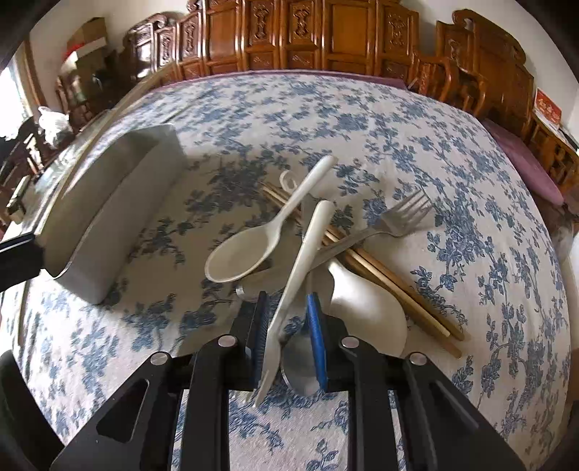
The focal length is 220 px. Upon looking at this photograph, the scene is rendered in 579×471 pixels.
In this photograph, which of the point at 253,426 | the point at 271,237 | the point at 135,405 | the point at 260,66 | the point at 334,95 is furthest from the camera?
the point at 260,66

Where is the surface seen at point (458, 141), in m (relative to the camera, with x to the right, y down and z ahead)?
(0.293, -0.177, 0.269)

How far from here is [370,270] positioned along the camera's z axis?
147mm

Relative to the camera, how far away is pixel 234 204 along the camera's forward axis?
19.8 cm

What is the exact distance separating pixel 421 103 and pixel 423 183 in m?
0.33

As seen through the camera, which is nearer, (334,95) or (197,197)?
(197,197)

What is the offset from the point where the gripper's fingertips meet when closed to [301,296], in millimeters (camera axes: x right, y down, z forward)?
(8, -2, 18)

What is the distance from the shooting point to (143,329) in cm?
13.5

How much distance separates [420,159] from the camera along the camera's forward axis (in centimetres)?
23.2

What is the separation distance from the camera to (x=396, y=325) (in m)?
0.11

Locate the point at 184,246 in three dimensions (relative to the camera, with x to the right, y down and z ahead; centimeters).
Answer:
(-8.9, 0.1, 17.6)

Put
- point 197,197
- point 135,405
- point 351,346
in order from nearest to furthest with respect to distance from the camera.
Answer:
point 135,405 → point 351,346 → point 197,197

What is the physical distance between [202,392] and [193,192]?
201 millimetres

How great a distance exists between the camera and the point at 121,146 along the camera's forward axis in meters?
0.22

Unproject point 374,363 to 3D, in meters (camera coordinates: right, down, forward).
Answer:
(0.030, 0.041, 0.065)

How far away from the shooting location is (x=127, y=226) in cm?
16.7

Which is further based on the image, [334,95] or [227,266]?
[334,95]

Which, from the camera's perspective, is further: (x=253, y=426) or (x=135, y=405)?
(x=253, y=426)

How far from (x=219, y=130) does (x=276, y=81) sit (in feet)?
0.87

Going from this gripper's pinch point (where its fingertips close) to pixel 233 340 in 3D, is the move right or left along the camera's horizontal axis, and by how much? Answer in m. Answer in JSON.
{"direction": "left", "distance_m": 0.022}

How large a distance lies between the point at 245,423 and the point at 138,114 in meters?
0.68

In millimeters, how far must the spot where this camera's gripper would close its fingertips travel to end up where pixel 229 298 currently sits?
46

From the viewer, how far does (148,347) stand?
5.01 inches

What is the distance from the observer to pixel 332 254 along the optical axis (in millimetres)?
151

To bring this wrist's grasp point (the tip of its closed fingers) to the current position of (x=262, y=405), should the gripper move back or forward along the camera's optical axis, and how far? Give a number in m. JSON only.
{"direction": "back", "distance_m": 0.021}

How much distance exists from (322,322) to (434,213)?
169 millimetres

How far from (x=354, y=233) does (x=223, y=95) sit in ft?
1.41
